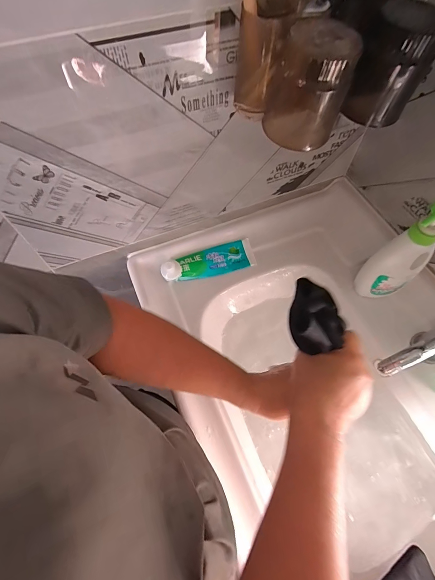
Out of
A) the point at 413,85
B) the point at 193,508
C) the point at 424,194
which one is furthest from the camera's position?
the point at 424,194

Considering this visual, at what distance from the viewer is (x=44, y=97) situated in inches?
11.69

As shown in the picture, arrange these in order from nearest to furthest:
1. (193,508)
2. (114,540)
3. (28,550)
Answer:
(28,550)
(114,540)
(193,508)

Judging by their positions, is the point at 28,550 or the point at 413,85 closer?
the point at 28,550

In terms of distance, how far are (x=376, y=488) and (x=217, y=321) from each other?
1.212ft

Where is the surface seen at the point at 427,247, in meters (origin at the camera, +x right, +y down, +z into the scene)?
(0.294, -0.059, 0.417)

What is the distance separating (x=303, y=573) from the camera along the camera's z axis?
0.212 meters

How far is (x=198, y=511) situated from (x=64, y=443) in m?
0.133

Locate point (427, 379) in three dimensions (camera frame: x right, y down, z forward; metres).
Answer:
(0.344, 0.146, 0.486)

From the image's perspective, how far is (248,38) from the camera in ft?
1.008

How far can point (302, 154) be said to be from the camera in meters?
0.515

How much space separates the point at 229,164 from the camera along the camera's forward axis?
1.517 feet

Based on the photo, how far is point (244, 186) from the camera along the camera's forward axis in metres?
0.521

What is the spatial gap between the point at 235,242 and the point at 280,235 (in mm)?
91

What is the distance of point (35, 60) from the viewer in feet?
0.886

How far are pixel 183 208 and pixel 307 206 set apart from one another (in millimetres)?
257

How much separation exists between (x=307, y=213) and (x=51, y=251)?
0.468 m

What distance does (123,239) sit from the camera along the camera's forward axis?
511 mm

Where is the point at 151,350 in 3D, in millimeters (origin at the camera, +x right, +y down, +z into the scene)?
(-71, 64, 319)

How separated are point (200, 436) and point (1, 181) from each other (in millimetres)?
411

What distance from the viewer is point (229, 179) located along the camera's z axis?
19.42 inches

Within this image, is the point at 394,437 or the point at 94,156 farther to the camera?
the point at 394,437

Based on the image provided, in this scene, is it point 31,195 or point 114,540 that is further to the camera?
point 31,195
